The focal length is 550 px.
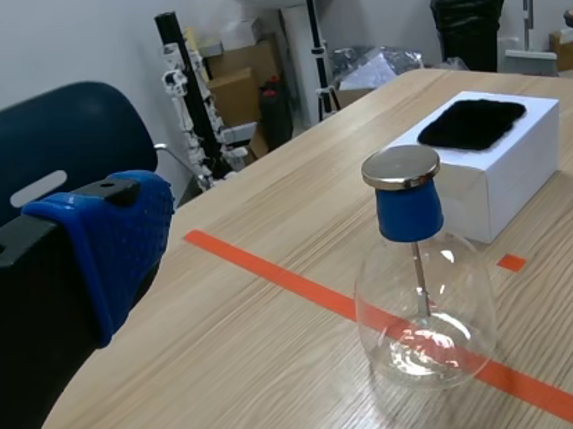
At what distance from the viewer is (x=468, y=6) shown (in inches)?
91.89

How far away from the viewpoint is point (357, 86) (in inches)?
81.51

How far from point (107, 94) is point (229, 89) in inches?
58.86

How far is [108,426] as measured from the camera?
407 millimetres

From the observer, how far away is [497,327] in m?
0.394

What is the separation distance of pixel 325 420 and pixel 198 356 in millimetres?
130

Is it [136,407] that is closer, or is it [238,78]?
[136,407]

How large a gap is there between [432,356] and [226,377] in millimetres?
165

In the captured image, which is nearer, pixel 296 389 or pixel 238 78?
pixel 296 389

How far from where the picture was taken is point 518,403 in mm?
336

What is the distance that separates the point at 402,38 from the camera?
268.9cm

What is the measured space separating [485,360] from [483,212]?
15.2 cm

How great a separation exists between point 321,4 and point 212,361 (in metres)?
2.485

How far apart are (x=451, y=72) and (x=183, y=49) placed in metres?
1.324

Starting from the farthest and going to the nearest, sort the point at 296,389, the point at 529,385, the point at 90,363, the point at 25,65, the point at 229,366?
1. the point at 25,65
2. the point at 90,363
3. the point at 229,366
4. the point at 296,389
5. the point at 529,385

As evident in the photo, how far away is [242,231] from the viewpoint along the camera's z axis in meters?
0.597

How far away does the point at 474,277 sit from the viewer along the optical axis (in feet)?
1.099

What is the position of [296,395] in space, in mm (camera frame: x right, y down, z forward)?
(8, 128, 389)

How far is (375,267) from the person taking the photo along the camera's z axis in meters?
0.344

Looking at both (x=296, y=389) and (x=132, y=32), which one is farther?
(x=132, y=32)

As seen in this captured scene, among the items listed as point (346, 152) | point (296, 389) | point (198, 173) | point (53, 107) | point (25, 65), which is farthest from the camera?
point (198, 173)

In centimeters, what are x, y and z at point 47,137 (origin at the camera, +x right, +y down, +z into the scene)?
(-43.5, -14.1, 103.1)

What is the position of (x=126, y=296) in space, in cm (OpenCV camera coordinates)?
(-3.0, 1.6, 10.6)
